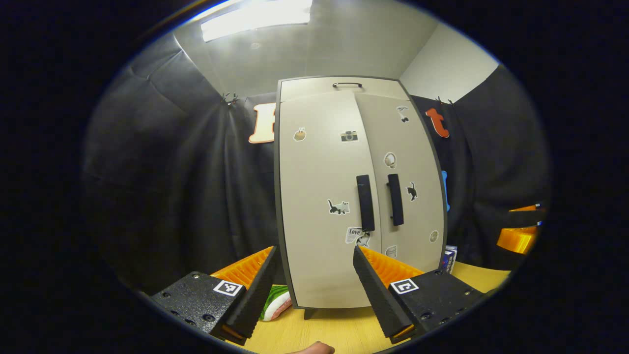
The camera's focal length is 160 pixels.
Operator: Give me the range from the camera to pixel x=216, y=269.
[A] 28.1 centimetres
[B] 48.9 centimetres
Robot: B
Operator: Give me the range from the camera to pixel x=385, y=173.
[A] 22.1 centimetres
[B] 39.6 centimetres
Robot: B
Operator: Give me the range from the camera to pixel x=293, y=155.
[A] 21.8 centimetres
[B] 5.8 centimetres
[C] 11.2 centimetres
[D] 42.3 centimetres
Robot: D
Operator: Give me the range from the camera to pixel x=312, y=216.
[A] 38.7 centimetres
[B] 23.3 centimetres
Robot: A
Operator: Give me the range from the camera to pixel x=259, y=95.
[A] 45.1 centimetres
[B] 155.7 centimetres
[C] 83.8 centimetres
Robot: C
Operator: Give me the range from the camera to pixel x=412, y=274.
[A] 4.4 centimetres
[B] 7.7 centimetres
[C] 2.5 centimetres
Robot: B
